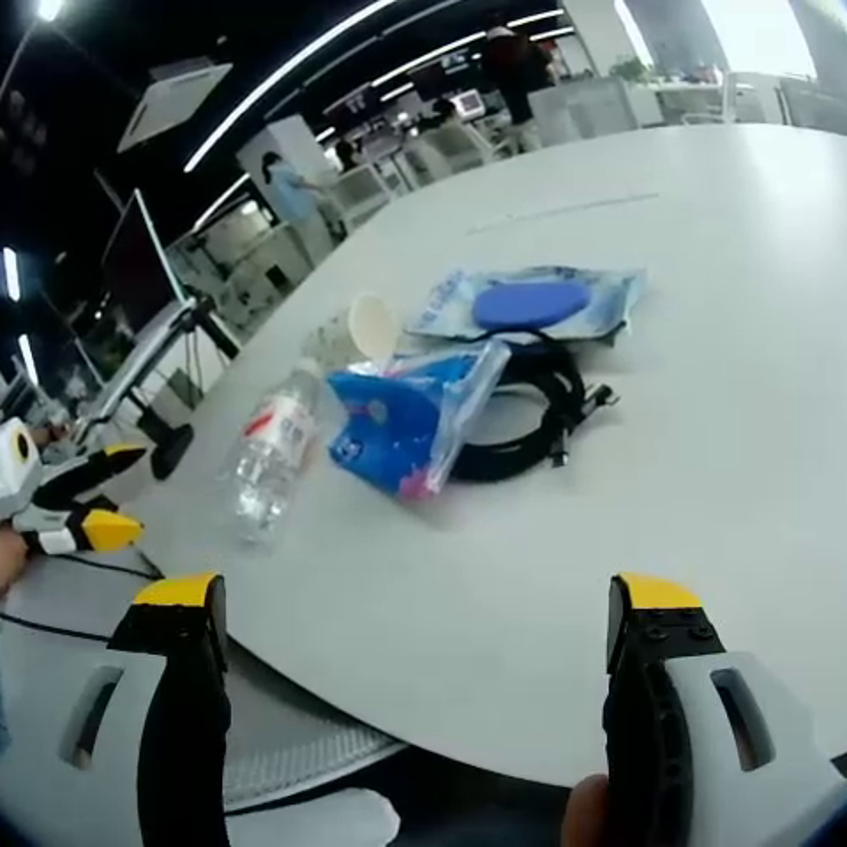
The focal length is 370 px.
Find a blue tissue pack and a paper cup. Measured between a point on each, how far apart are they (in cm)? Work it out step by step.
Blue tissue pack: at (413, 413), depth: about 23.5 cm
Paper cup: at (362, 334), depth: about 32.9 cm
Gap across the image: about 8.4 cm
Depth gap = 32.9 - 23.5 = 9.4 cm
Distance = sqrt(gap across the image^2 + depth gap^2) = sqrt(8.4^2 + 9.4^2) = 12.6 cm
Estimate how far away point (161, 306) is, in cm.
57.6
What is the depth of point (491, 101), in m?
2.510
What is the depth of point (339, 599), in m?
0.202
